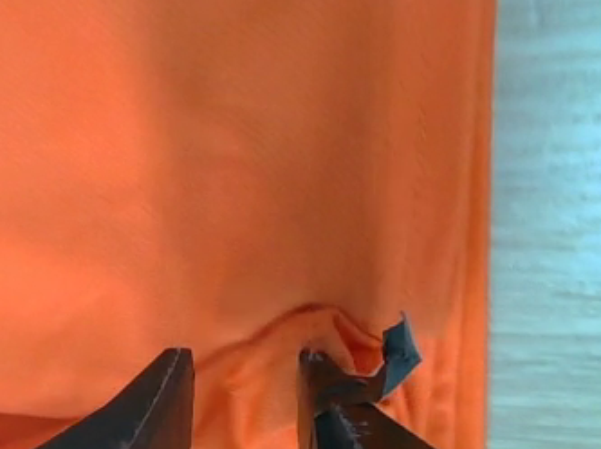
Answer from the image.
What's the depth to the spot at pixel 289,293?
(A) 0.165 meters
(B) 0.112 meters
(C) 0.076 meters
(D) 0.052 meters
(A) 0.165 meters
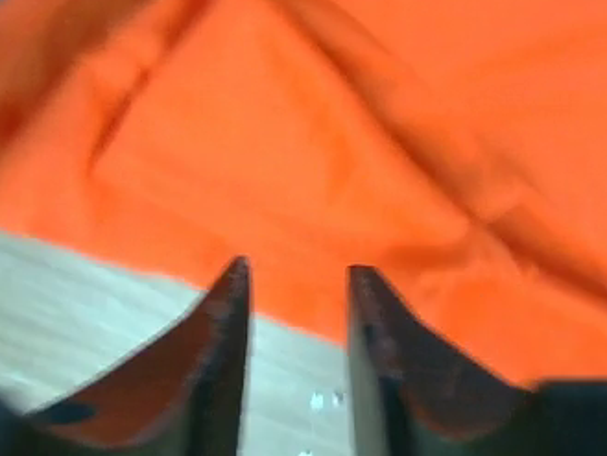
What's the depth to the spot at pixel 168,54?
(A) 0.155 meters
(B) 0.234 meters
(B) 0.234 meters
